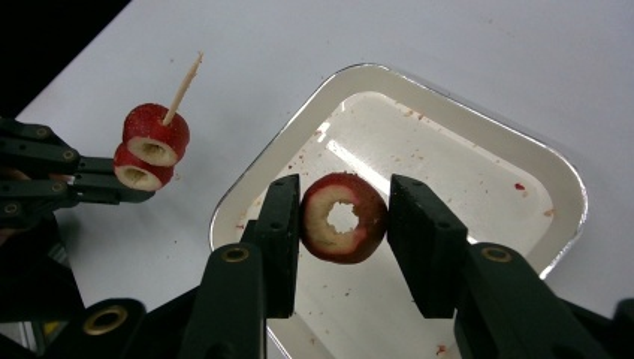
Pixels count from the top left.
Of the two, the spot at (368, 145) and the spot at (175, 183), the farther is the spot at (175, 183).
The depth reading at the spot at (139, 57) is 13.4in.
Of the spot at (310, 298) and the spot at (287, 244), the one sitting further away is the spot at (310, 298).
